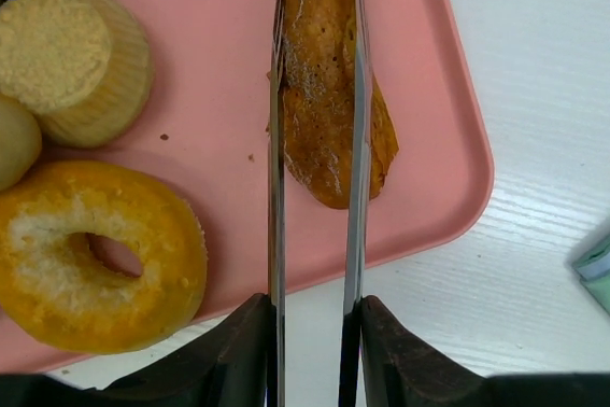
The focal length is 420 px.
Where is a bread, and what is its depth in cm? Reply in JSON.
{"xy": [321, 112], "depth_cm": 17.2}
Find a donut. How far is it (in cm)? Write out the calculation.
Location: (51, 284)
Edge pixels: (96, 162), (96, 353)
Size in the image = 353 - 162 = 191 px
Actual size ≈ 8.2 cm
Depth = focal length × actual size / size in the image = 420 × 8.2 / 191 = 18.0 cm
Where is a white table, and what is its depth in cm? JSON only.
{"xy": [567, 122], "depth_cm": 20.6}
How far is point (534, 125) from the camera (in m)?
0.206
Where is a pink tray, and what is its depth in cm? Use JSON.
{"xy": [438, 134], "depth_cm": 20.4}
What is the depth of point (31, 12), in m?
0.160
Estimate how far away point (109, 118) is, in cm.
17.6
